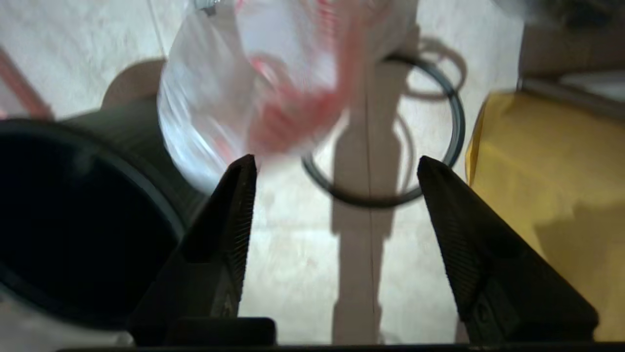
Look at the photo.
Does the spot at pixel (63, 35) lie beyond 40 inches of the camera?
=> No.
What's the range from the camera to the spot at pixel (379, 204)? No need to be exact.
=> Estimated at 22 inches.
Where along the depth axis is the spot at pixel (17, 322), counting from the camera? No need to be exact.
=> The depth is 32 inches.
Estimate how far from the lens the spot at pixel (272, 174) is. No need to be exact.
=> Close to 22 inches.
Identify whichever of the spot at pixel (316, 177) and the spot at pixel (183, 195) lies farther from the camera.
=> The spot at pixel (316, 177) is the more distant one.
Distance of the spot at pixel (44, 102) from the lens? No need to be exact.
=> It's 21 inches away.
